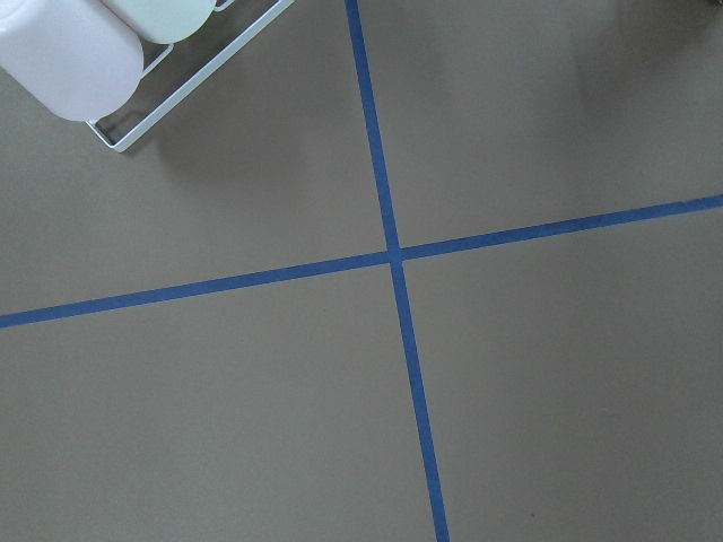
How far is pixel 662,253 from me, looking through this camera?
41.6 cm

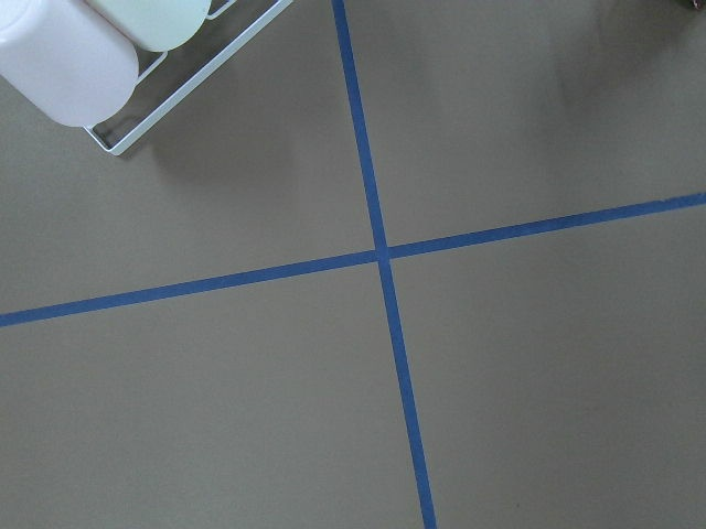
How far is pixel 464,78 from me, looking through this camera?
42.6 cm

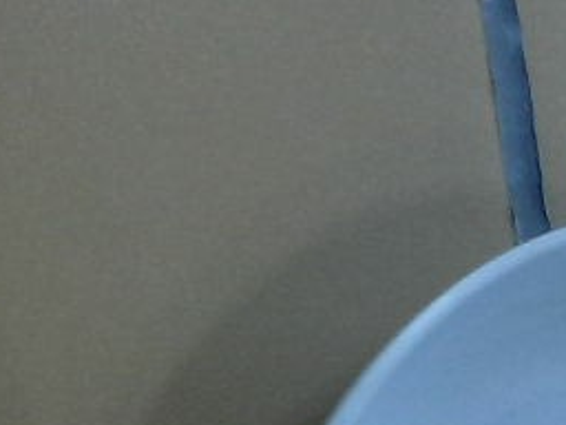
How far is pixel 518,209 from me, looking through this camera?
22.2 cm

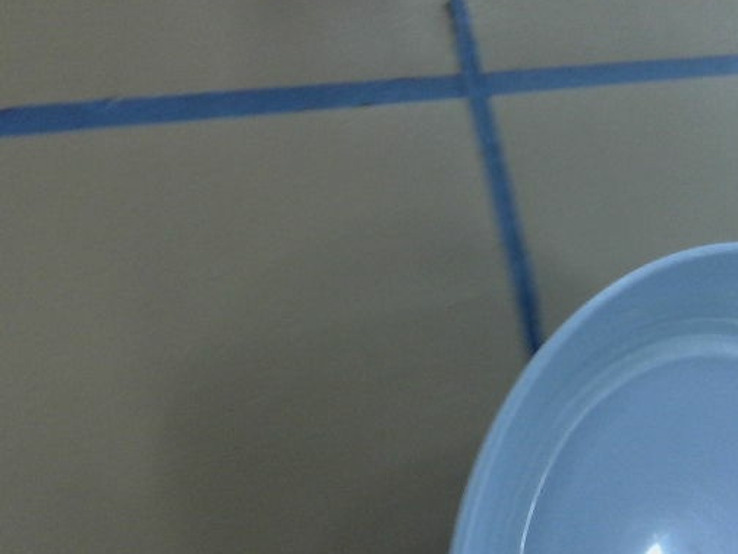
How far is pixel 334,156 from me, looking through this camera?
24.5 cm

